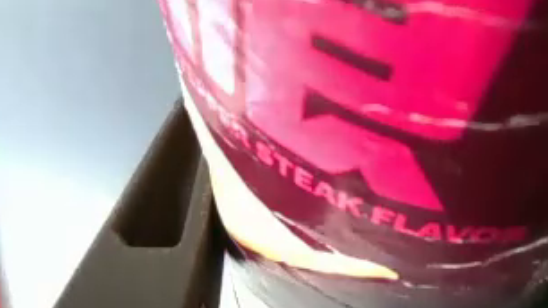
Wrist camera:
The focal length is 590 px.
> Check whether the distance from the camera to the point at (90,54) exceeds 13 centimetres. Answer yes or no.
Yes
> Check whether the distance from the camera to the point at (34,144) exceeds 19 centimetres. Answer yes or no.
Yes
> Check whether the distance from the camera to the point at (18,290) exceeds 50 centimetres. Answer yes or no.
No
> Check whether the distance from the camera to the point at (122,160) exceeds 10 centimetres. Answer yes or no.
Yes
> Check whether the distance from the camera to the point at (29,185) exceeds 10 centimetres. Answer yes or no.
Yes
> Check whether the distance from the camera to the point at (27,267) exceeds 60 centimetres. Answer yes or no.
No
